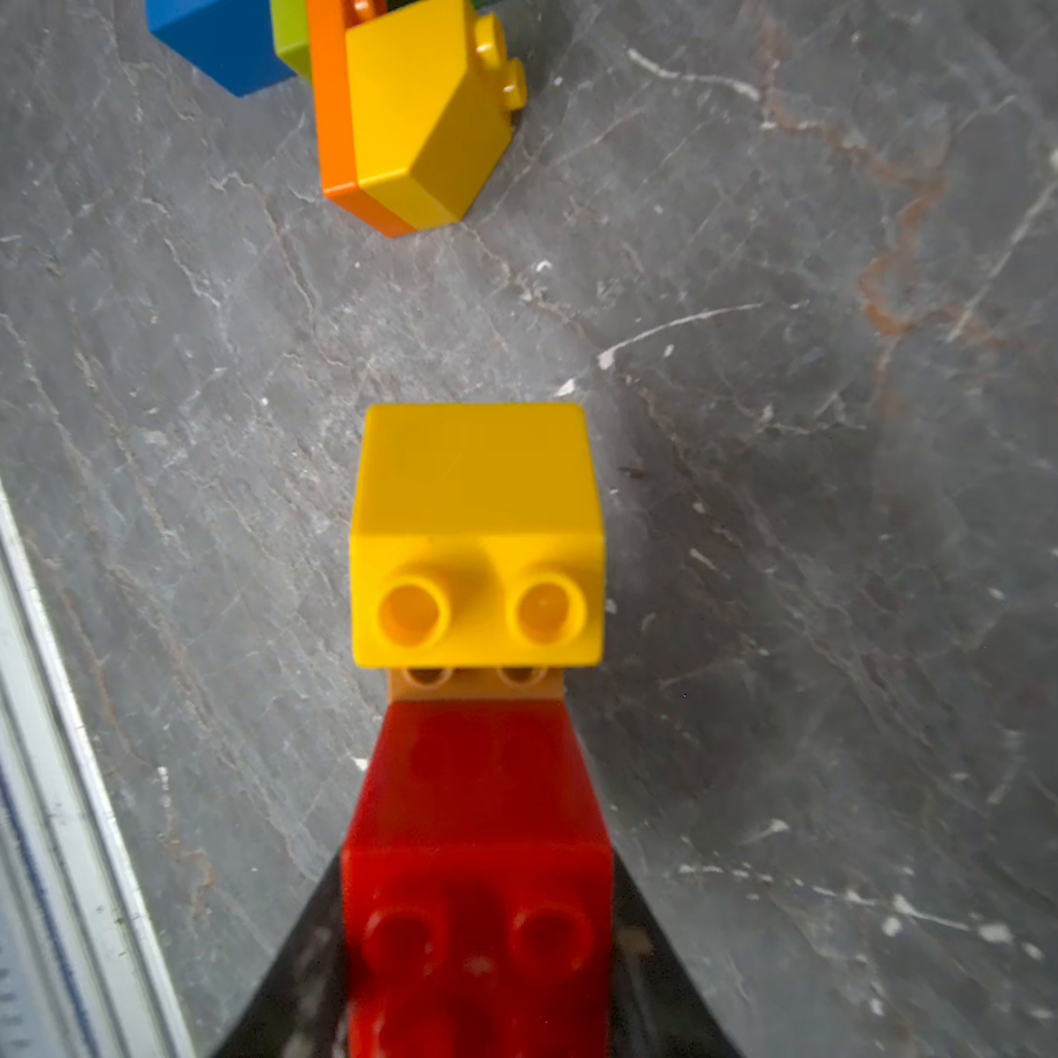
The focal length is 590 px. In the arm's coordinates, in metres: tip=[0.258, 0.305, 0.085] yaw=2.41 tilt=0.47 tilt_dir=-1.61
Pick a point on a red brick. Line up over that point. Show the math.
Red brick: pixel (477, 796)
Going straight down, the gripper lands at: (490, 869)
Offset right in the picture ≈ 0.004 m
Offset up in the picture ≈ 0.021 m
Picture right, in the arm's axes = (cos(yaw), sin(yaw)) = (cos(2.41), sin(2.41)) = (-0.744, 0.668)
Picture up, in the arm's axes = (-sin(yaw), cos(yaw)) = (-0.668, -0.744)
Move = offset right × picture right + offset up × picture up = 0.004 × (-0.744, 0.668) + 0.021 × (-0.668, -0.744) = (-0.017, -0.013) m
Goal = tip + move = (0.258, 0.305) + (-0.017, -0.013) = (0.241, 0.292) m
Distance to move = √((-0.017)² + (-0.013)²) = 0.021 m
Already lined up (within 0.02 m)? 0.021 ≥ 0.02, so no
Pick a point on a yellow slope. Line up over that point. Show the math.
Yellow slope: pixel (477, 512)
Going straight down, the gripper lands at: (490, 869)
Offset right in the picture ≈ 0.001 m
Offset up in the picture ≈ 0.054 m
Picture right, in the arm's axes = (cos(yaw), sin(yaw)) = (cos(2.41), sin(2.41)) = (-0.744, 0.668)
Picture up, in the arm's axes = (-sin(yaw), cos(yaw)) = (-0.668, -0.744)
Move = offset right × picture right + offset up × picture up = 0.001 × (-0.744, 0.668) + 0.054 × (-0.668, -0.744) = (-0.037, -0.040) m
Goal = tip + move = (0.258, 0.305) + (-0.037, -0.040) = (0.221, 0.265) m
Distance to move = √((-0.037)² + (-0.040)²) = 0.054 m
Already lined up (within 0.02 m)? 0.054 ≥ 0.02, so no
